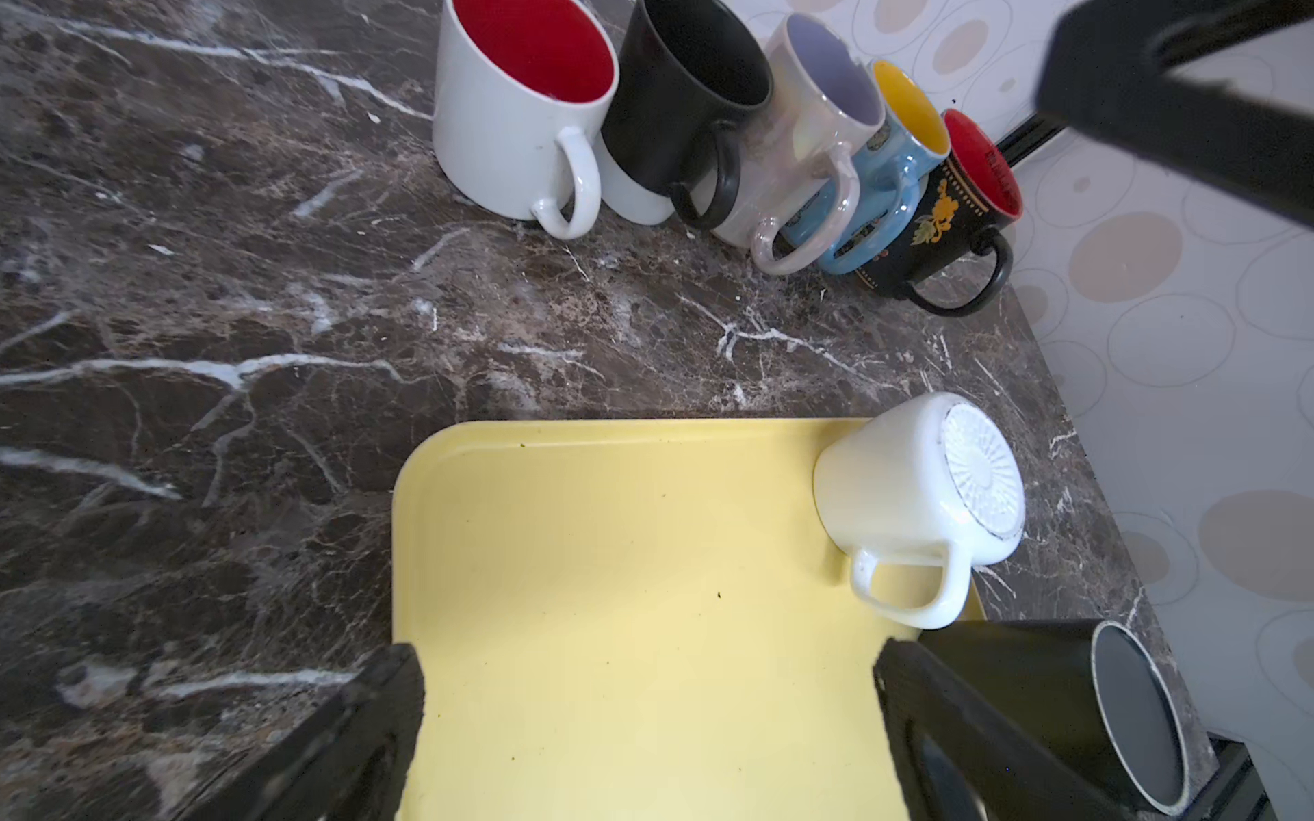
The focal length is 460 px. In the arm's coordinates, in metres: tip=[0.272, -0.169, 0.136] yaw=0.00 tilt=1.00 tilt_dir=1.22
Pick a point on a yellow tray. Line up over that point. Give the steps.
Yellow tray: pixel (640, 631)
Going straight down, the gripper lands at: (508, 661)
Gap right in the image: about 0.063 m
Gap up in the image: about 0.011 m
Image right, in the arm's axes = (cos(yaw), sin(yaw)) = (cos(0.00), sin(0.00)) = (1.000, 0.000)
Image up, in the arm's axes = (-sin(yaw), cos(yaw)) = (0.000, 1.000)
Move = gap right * image right + gap up * image up = 0.063 * (1.000, 0.000) + 0.011 * (0.000, 1.000) = (0.063, 0.011) m
New position = tip + move = (0.272, -0.169) + (0.063, 0.011) = (0.335, -0.158) m
Distance to move = sqrt(0.063^2 + 0.011^2) = 0.064 m
Lined up before the move (within 0.02 m)? 0.064 >= 0.02, so no
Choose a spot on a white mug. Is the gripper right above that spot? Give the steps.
White mug: pixel (919, 483)
Going straight down, the gripper lands at: (508, 661)
Gap right in the image: about 0.186 m
Gap up in the image: about 0.076 m
Image right, in the arm's axes = (cos(yaw), sin(yaw)) = (cos(0.00), sin(0.00)) = (1.000, 0.000)
Image up, in the arm's axes = (-sin(yaw), cos(yaw)) = (0.000, 1.000)
Move = gap right * image right + gap up * image up = 0.186 * (1.000, 0.000) + 0.076 * (0.000, 1.000) = (0.186, 0.076) m
New position = tip + move = (0.272, -0.169) + (0.186, 0.076) = (0.458, -0.093) m
Distance to move = sqrt(0.186^2 + 0.076^2) = 0.201 m
Lined up (within 0.02 m)? 0.201 >= 0.02, so no
